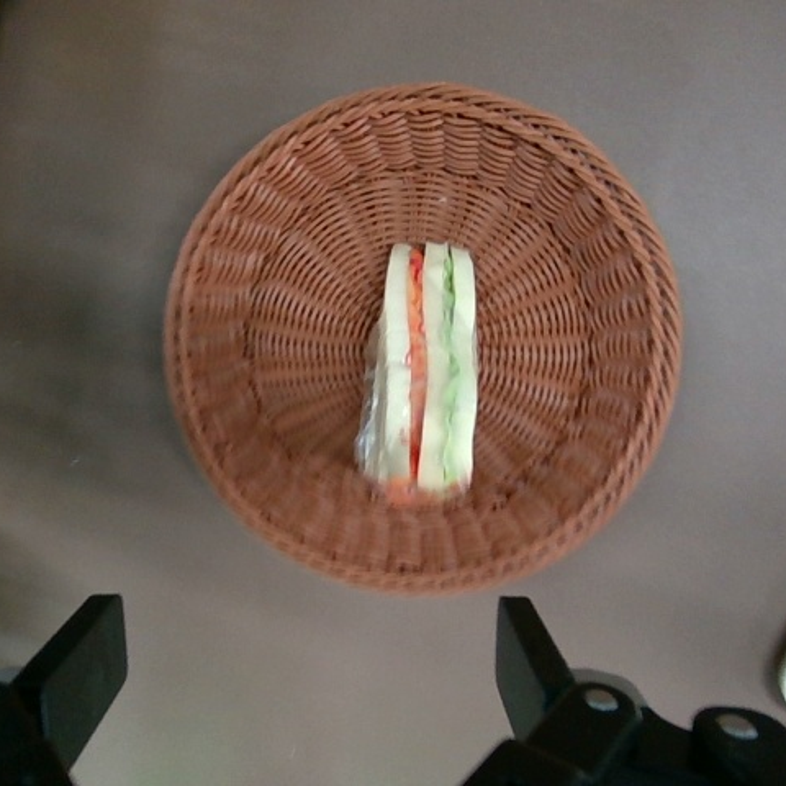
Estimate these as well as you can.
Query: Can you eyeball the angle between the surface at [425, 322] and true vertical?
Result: 50 deg
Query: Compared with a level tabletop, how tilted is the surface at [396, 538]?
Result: 54 deg
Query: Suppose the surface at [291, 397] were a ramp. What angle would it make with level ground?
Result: 5 deg
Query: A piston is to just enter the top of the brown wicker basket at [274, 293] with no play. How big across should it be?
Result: 27.3 cm
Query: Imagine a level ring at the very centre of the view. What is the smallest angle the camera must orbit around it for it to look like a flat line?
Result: 78 deg
